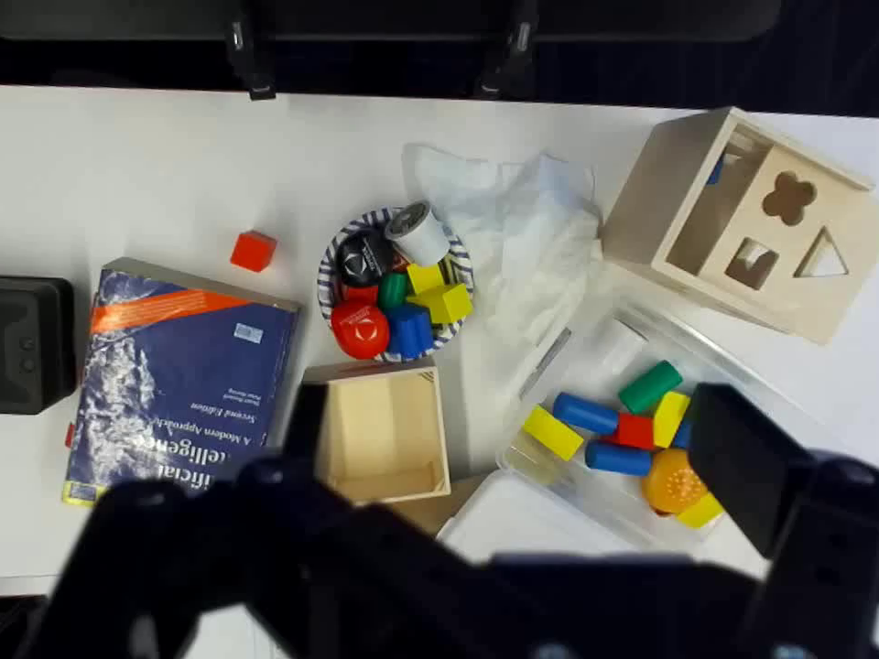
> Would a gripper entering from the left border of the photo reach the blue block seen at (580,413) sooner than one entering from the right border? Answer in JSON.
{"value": "no"}
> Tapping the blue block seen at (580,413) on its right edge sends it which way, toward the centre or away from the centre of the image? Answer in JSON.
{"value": "toward the centre"}
